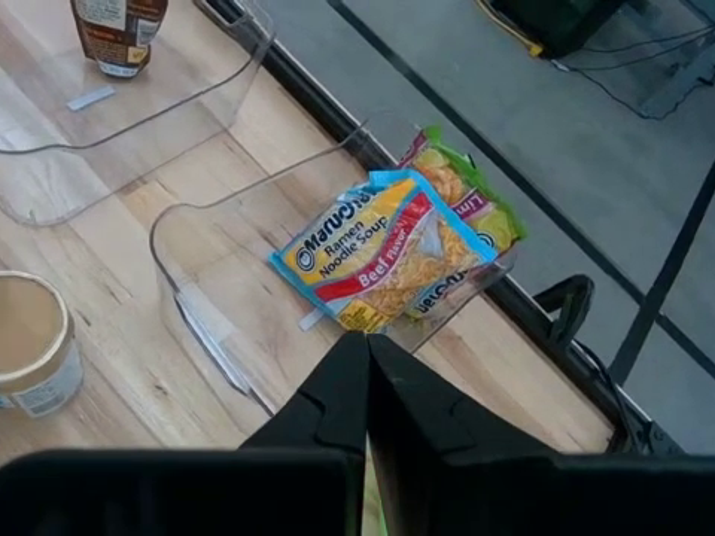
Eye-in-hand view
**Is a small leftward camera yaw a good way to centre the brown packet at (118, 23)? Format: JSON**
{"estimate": "yes"}

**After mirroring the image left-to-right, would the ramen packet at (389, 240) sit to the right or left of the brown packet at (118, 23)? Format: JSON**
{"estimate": "left"}

